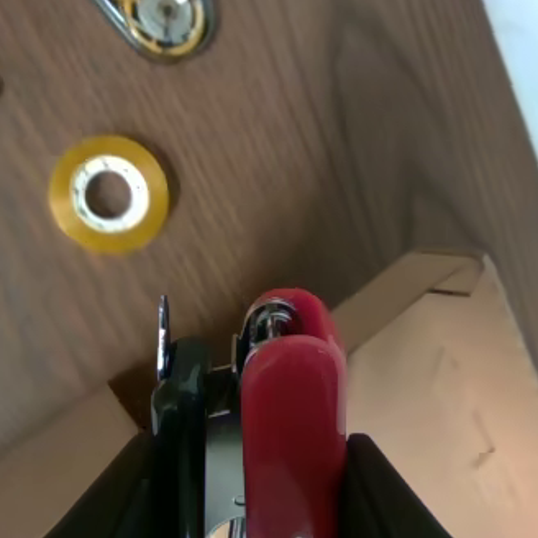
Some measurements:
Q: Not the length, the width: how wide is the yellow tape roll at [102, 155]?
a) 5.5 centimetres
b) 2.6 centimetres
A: a
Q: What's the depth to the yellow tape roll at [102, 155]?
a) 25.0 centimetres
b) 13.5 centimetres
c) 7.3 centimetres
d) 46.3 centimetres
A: a
